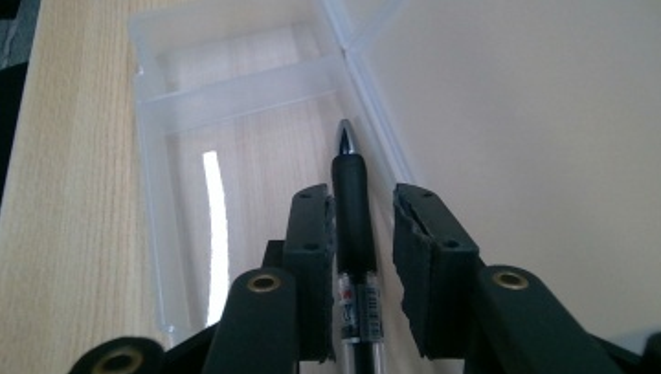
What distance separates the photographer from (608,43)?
0.163 meters

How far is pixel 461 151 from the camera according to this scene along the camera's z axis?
142mm

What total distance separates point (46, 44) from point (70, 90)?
0.030 meters

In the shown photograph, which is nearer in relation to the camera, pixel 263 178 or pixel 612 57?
pixel 263 178

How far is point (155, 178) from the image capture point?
13.9 cm

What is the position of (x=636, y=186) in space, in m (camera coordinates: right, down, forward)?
(0.104, 0.000, 0.135)

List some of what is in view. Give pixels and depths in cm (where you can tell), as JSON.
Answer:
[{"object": "pen", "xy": [353, 217], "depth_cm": 9.8}, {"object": "clear box", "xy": [155, 197]}]

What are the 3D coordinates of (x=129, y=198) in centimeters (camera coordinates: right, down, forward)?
(-6.9, 0.4, 13.6)

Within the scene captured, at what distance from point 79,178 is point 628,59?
0.214 m

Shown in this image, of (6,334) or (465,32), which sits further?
(465,32)

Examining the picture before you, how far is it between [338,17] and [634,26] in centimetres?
12.4

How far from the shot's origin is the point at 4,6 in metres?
1.093

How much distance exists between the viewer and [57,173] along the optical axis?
14.0 centimetres

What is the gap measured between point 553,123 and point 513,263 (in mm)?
58

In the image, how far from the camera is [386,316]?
9.8 centimetres

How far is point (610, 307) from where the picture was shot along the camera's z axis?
0.118 m

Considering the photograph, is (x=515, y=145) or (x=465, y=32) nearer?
(x=515, y=145)

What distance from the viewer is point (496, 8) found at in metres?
0.173
